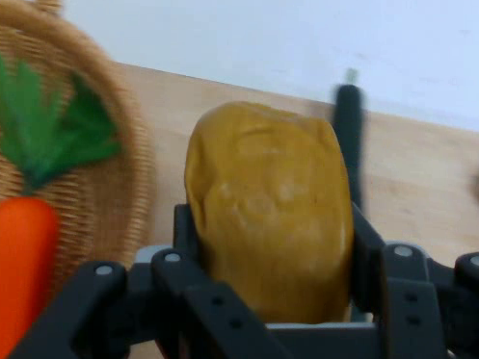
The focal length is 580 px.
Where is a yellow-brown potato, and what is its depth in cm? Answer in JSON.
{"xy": [268, 182], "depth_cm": 16.5}
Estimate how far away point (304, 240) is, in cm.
15.8
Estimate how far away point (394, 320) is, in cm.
11.0
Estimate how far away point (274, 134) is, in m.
0.18
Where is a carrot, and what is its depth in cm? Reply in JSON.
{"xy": [21, 231], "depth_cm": 31.8}
